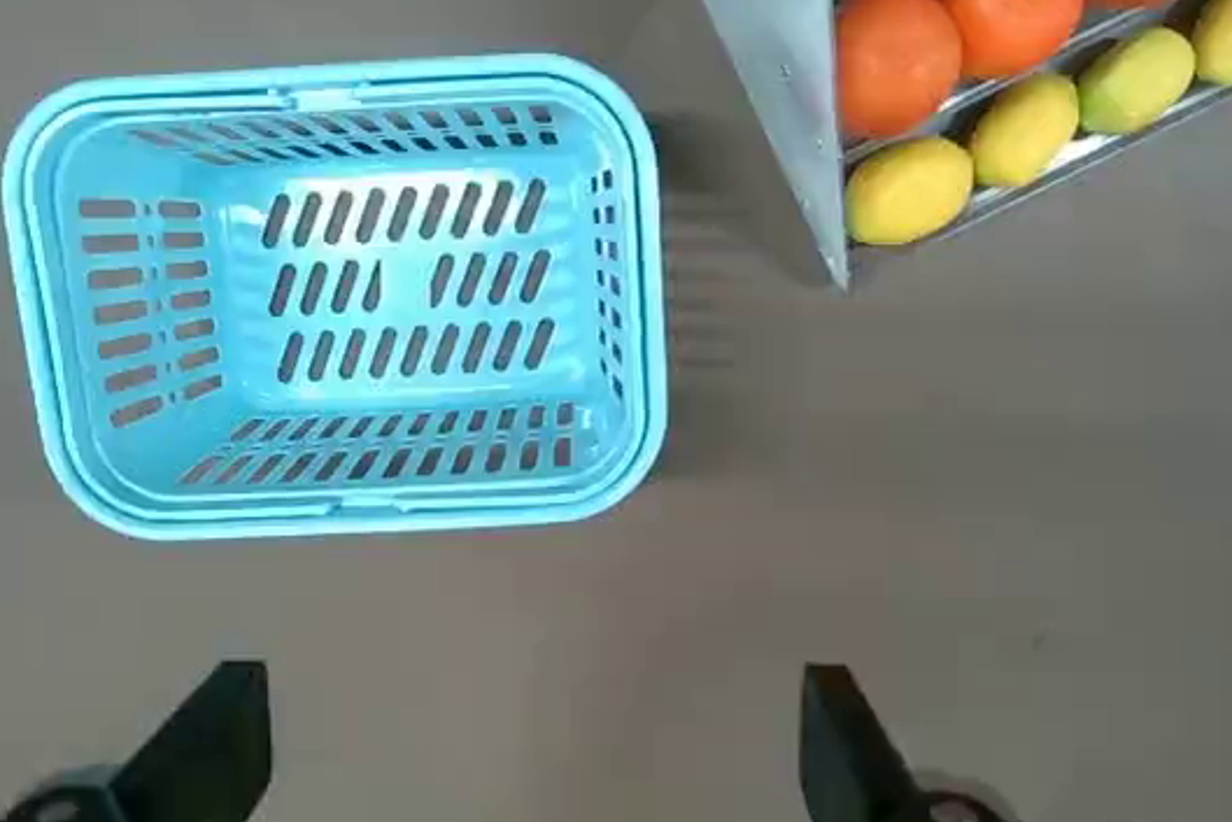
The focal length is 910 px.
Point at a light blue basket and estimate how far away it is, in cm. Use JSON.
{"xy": [334, 296], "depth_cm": 62.5}
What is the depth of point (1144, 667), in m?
0.671
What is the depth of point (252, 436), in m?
0.577
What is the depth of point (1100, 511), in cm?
65.0
